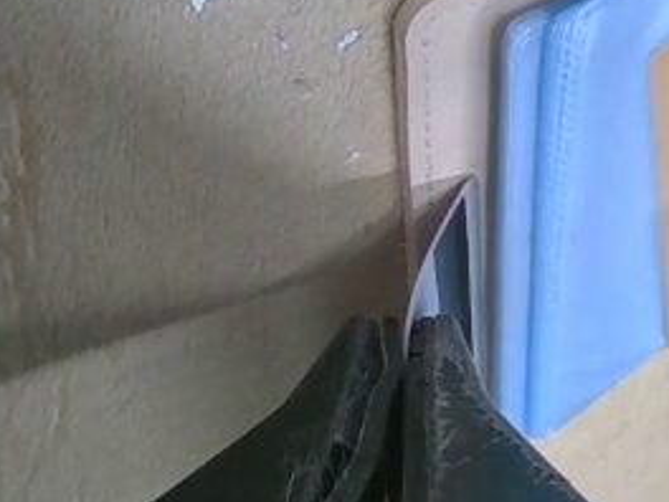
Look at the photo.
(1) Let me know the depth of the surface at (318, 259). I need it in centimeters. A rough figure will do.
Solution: Approximately 16 cm
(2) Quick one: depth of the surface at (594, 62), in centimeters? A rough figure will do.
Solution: Approximately 15 cm
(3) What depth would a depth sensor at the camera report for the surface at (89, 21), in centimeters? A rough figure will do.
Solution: Approximately 12 cm
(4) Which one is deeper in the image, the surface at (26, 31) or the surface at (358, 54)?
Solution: The surface at (358, 54)
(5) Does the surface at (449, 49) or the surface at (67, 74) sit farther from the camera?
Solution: The surface at (449, 49)
